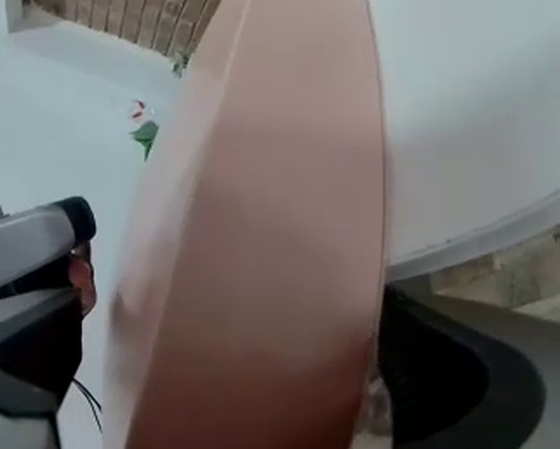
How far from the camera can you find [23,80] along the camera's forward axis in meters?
0.495

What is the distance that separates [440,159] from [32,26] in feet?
3.602

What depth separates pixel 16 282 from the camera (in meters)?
0.102

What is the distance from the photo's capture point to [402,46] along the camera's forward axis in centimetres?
9.0

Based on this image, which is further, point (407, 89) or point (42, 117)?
point (42, 117)

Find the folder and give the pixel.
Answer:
[258,246]

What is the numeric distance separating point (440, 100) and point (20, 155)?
0.884 meters

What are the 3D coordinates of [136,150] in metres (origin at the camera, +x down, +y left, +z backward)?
(-0.205, 0.412, -0.665)

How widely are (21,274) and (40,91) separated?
85.4cm

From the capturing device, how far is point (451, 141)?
75 mm

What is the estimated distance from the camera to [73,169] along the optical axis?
575mm

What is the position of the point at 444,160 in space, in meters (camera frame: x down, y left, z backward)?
(-0.017, -0.051, -0.076)

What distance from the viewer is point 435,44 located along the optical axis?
79 mm

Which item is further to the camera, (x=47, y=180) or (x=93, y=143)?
(x=93, y=143)

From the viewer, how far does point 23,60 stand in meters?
0.463

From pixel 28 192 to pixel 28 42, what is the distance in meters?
0.508

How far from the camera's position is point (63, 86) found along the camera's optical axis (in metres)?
0.548

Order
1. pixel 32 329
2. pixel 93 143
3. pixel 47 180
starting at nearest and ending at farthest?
pixel 32 329
pixel 47 180
pixel 93 143
